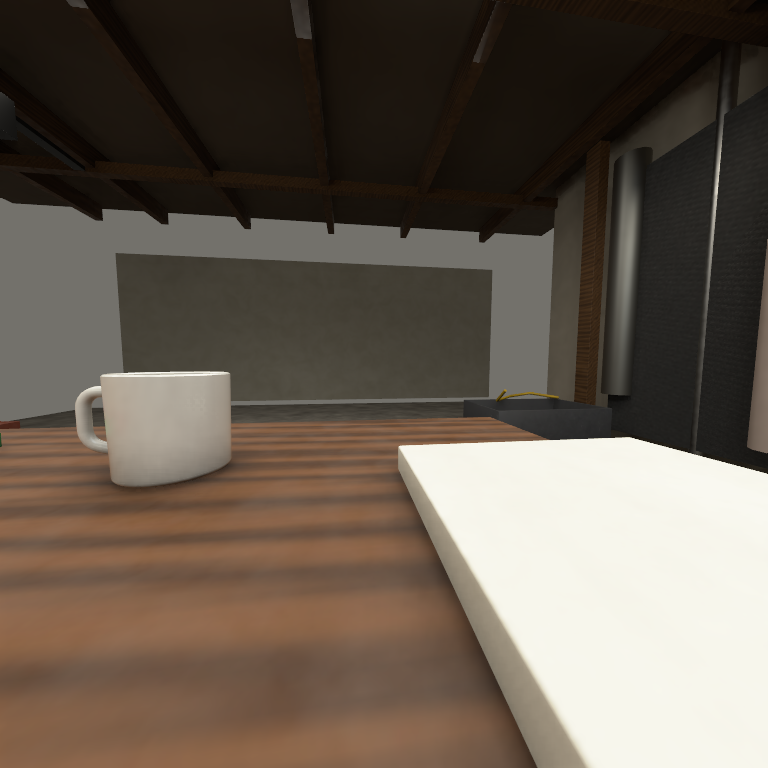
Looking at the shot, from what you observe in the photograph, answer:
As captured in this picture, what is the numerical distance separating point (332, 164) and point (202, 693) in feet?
13.810

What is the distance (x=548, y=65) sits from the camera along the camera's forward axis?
2.192 m

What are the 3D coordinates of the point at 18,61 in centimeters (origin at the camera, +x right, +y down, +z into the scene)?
(-283.7, -250.3, 216.5)

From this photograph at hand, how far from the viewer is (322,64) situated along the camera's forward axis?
7.171ft

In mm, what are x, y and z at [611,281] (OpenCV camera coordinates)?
(2073, -934, 2543)

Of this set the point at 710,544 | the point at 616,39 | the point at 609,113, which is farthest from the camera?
the point at 609,113

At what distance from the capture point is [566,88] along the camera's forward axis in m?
2.375

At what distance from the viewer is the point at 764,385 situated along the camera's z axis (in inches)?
60.12

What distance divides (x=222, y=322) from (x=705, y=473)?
24.470ft

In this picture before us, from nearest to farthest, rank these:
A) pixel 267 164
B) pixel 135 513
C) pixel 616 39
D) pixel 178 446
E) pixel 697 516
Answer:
pixel 697 516
pixel 135 513
pixel 178 446
pixel 616 39
pixel 267 164

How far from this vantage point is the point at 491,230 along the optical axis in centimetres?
446.0

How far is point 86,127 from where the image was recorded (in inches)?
109.12

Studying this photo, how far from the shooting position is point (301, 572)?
0.466 ft

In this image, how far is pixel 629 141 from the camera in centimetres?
276.6

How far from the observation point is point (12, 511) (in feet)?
0.656

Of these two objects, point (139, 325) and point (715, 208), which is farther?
point (139, 325)

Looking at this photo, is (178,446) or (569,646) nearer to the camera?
(569,646)

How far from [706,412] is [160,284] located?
868.0cm

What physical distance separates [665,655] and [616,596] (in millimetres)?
20

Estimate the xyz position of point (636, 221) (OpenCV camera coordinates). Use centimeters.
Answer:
(216.5, -139.4, 239.3)

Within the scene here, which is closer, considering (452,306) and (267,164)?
(267,164)

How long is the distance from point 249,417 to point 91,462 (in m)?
4.687

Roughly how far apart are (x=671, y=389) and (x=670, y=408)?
150 mm
